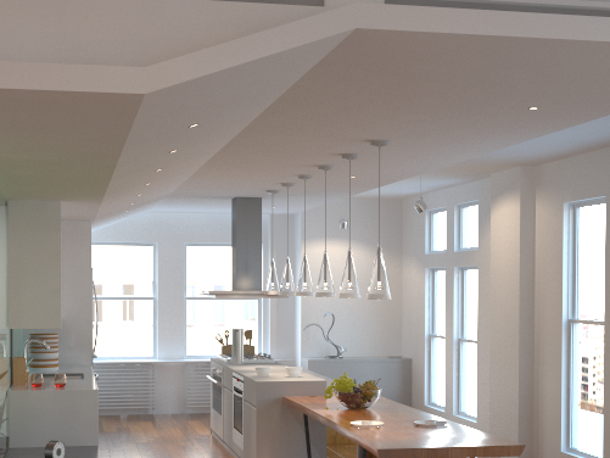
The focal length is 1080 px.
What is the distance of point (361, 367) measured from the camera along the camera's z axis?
1304 cm

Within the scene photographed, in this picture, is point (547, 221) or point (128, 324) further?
point (128, 324)

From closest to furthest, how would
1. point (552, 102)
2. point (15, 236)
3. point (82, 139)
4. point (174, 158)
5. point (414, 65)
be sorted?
point (414, 65)
point (82, 139)
point (552, 102)
point (174, 158)
point (15, 236)

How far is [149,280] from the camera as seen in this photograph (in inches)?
537

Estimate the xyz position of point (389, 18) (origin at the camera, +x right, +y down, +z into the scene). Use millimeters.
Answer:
(296, -737, 3885)

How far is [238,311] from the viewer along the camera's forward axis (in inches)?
544

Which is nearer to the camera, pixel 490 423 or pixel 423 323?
pixel 490 423

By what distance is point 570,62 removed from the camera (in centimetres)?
444

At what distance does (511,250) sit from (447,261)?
2089 mm

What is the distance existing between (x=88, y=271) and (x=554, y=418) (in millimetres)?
4752

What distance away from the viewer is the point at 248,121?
5941 millimetres

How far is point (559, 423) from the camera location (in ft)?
30.2

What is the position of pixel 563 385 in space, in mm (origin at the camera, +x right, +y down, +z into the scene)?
(2207, 1338, 9175)

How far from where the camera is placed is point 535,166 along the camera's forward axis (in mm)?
9846

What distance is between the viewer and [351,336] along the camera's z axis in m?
13.5

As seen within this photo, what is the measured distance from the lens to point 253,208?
11.1 meters

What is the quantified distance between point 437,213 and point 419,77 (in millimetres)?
7958

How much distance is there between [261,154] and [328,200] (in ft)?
13.3

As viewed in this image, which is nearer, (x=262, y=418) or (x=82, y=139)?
(x=82, y=139)

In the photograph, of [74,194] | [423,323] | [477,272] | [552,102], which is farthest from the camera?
[423,323]

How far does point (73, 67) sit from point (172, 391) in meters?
10.2

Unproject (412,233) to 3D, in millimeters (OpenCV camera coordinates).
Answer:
(1313, 58, 13294)

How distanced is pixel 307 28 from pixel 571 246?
594cm
